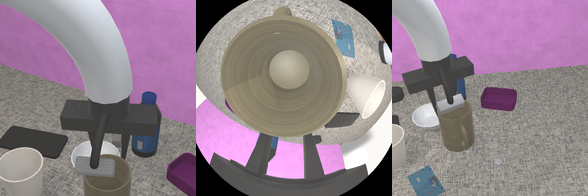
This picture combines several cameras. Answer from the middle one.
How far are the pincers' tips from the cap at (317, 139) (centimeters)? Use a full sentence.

The Euclidean distance from the gripper fingertips to the cap at (317, 139) is 20.8 centimeters.

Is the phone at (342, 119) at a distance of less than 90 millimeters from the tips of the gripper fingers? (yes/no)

No

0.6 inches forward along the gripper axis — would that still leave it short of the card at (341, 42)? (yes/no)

Yes

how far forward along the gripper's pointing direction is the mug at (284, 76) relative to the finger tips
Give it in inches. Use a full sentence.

The along-axis distance from the fingertips to the mug at (284, 76) works out to 1.4 inches.

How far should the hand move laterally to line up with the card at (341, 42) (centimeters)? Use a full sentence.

Seen from the wrist camera, the card at (341, 42) is offset from the fingertips by 10.2 centimeters to the right.

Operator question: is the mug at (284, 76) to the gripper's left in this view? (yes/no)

Yes

